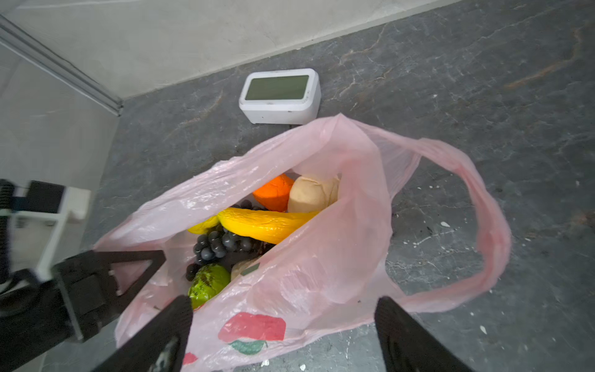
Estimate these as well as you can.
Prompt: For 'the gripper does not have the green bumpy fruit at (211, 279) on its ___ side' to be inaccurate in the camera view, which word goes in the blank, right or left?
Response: Left.

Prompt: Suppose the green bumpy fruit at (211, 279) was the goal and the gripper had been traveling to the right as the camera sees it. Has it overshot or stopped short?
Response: Overshot.

